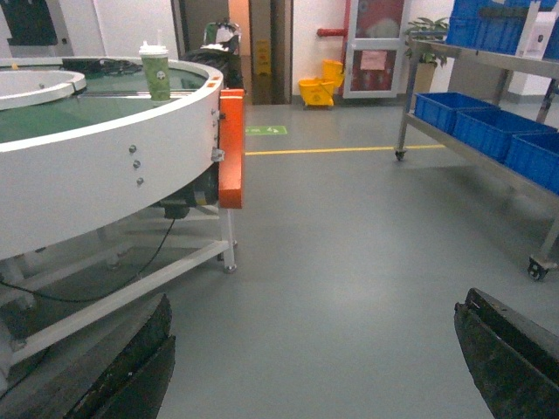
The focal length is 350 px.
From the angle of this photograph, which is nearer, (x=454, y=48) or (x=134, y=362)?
(x=134, y=362)

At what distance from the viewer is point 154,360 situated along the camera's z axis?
0.286 feet

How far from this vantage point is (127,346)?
77mm

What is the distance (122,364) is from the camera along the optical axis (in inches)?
2.98

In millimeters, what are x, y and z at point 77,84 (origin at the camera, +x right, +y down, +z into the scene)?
(-814, -522, 1361)

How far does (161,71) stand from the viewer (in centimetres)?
111.5

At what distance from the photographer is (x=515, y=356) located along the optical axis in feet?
0.272

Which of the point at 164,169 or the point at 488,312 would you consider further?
the point at 164,169

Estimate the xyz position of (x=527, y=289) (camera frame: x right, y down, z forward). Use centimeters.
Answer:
(108.3, 32.1, 159.4)

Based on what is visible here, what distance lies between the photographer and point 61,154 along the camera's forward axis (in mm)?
772

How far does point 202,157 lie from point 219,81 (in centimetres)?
35.4

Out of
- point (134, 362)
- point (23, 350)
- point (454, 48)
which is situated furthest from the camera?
point (454, 48)

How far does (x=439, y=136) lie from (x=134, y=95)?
1856mm

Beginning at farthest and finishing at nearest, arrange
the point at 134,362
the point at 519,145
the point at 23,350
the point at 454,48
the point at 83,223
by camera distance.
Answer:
the point at 454,48 > the point at 519,145 > the point at 23,350 > the point at 83,223 > the point at 134,362

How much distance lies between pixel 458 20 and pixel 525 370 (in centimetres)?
276.0

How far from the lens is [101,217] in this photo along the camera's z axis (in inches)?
34.71

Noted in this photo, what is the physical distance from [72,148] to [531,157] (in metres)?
1.846

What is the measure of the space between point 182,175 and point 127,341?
105.0cm

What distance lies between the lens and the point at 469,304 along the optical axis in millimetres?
93

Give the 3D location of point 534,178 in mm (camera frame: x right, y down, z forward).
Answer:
(1158, -189, 1655)

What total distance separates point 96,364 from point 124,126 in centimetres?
89.9

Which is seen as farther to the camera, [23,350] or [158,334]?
[23,350]

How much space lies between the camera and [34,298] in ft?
4.801
